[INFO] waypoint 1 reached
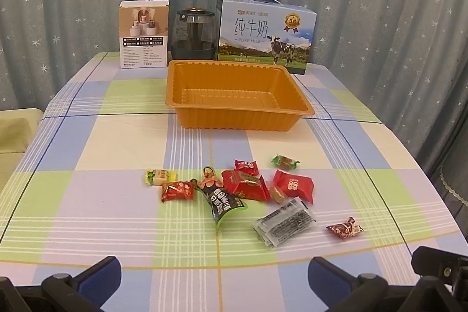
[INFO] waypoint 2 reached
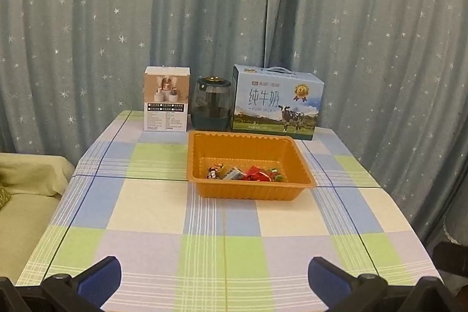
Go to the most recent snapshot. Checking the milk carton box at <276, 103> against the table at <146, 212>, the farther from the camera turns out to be the milk carton box.
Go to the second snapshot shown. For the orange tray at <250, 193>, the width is 11 inches.
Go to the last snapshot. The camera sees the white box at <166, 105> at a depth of 32 inches.
